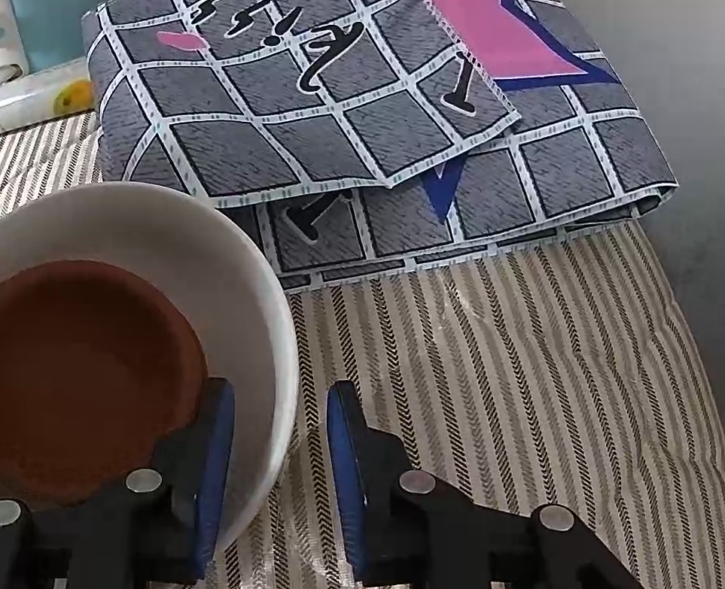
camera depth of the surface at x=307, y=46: 20 cm
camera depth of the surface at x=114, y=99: 16 cm
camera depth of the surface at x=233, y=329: 12 cm
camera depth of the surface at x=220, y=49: 19 cm
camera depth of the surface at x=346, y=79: 20 cm
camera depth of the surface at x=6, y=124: 21 cm
